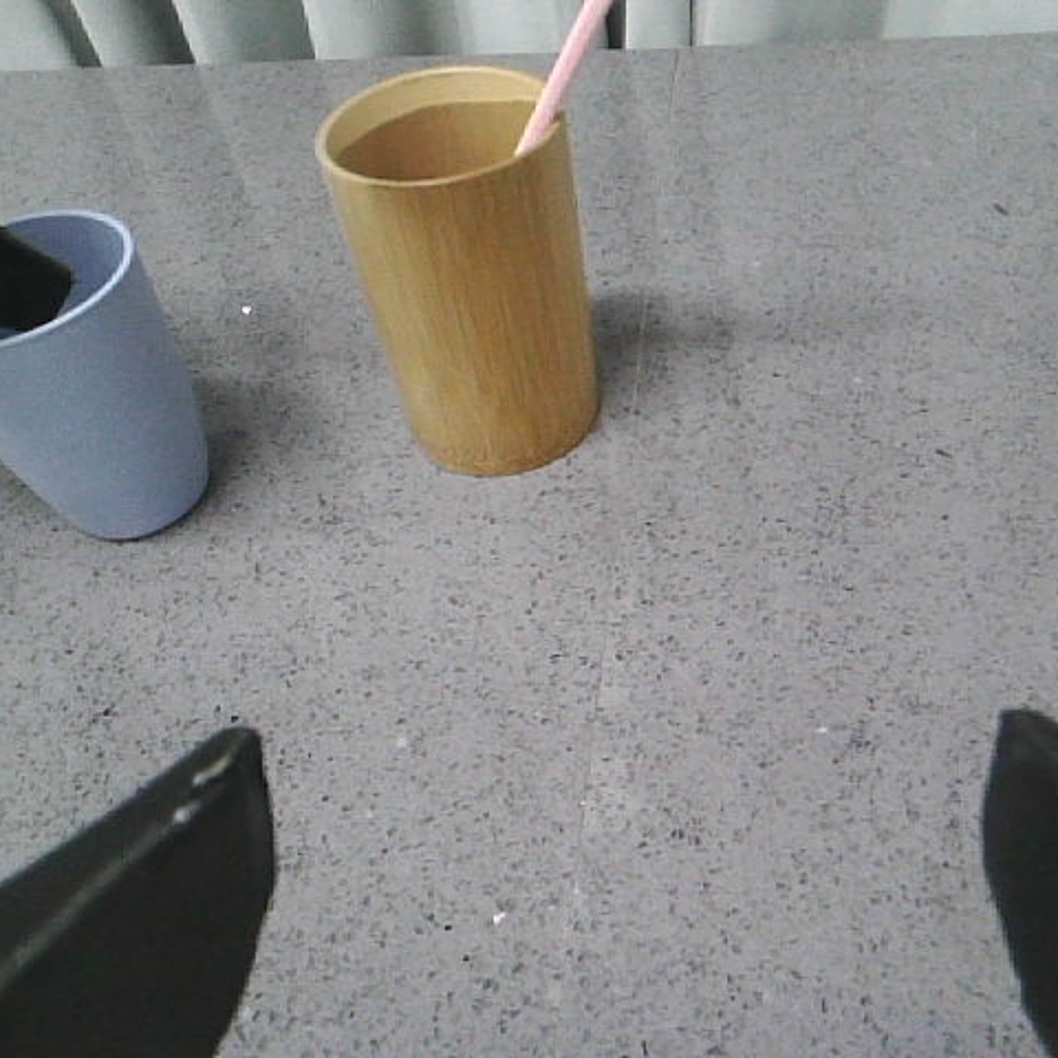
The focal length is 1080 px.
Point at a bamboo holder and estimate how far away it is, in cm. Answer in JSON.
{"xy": [459, 225], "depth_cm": 34.2}
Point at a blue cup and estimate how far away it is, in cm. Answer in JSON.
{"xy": [82, 402], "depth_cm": 36.0}
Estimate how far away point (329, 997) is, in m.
0.295
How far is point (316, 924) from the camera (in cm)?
30.9
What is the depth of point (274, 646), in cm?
37.8
